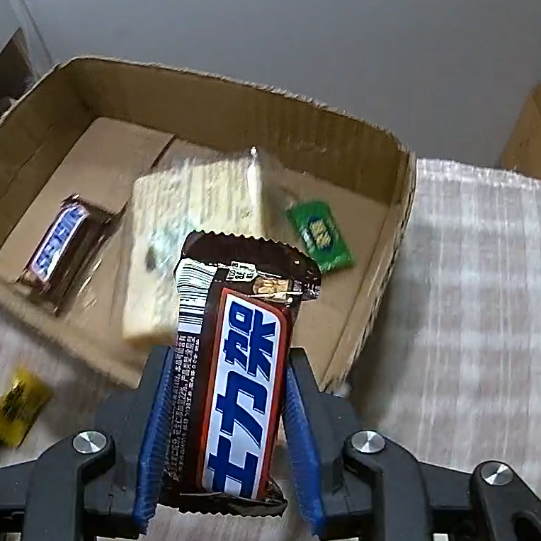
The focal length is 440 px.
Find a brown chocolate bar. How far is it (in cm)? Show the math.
Location: (79, 227)
Endpoints: (42, 238), (86, 264)
Apparent size = sqrt((86 - 42)**2 + (264 - 238)**2) = 51 px
True size ~ 3.2 cm
Depth = focal length * true size / apparent size = 440 * 3.2 / 51 = 27.6 cm
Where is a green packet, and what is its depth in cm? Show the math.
Location: (311, 218)
Endpoints: (303, 202), (335, 269)
Apparent size = sqrt((335 - 303)**2 + (269 - 202)**2) = 74 px
True size ~ 4.4 cm
Depth = focal length * true size / apparent size = 440 * 4.4 / 74 = 26.2 cm
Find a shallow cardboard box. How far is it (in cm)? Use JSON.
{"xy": [95, 122], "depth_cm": 32.9}
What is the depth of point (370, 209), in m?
0.254
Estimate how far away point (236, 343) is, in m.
0.105
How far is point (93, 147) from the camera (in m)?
0.317
